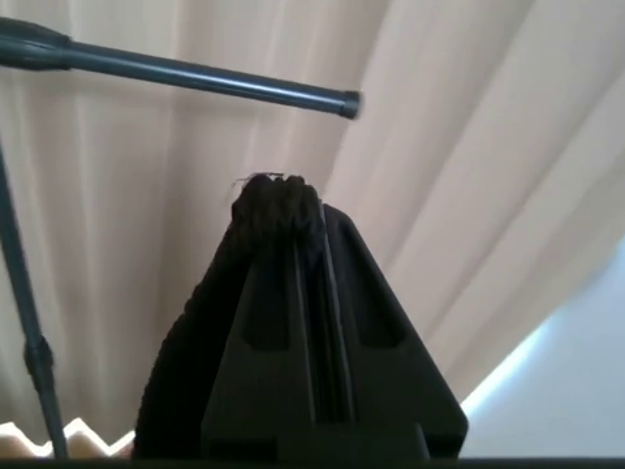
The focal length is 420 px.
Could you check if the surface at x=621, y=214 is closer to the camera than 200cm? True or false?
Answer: True
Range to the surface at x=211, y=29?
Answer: Estimated at 53.6cm.
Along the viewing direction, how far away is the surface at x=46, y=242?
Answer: Roughly 76.4cm.
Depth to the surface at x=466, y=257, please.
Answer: Looks like 86.3cm.
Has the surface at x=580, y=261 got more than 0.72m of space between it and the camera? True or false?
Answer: True
